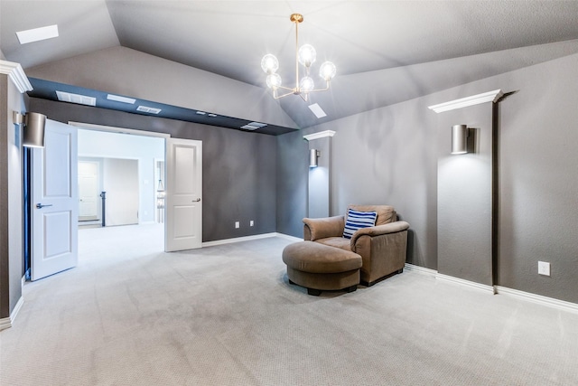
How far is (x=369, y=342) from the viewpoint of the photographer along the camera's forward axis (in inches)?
76.9

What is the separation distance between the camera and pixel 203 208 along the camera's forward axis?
17.0 ft

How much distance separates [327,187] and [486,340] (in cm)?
323

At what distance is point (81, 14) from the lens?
248cm

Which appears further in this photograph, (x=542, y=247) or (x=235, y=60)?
(x=235, y=60)

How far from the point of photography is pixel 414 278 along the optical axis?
337 cm

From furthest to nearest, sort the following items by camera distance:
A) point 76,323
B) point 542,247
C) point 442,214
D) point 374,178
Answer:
1. point 374,178
2. point 442,214
3. point 542,247
4. point 76,323

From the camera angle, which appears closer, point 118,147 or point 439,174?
point 439,174

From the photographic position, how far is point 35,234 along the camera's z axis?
3.24 metres

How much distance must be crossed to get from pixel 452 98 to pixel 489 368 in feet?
9.72

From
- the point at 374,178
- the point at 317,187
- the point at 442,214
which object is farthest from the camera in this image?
the point at 317,187

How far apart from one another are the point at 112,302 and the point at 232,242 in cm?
287

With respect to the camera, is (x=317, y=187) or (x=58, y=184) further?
(x=317, y=187)

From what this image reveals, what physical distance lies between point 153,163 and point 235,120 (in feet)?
16.8

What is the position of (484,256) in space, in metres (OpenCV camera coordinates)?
(2.22, 0.72, 2.93)

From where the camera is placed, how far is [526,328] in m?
2.16

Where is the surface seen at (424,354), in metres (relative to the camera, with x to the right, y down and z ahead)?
(0.94, 1.13, 1.81)

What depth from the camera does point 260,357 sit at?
1.77 m

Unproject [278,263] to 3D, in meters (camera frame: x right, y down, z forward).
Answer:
(-0.16, 1.08, 3.97)

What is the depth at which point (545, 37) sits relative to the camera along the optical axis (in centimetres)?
239

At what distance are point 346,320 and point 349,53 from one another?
293 centimetres

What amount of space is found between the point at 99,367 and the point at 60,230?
2.79 m

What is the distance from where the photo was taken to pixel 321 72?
2.51 metres
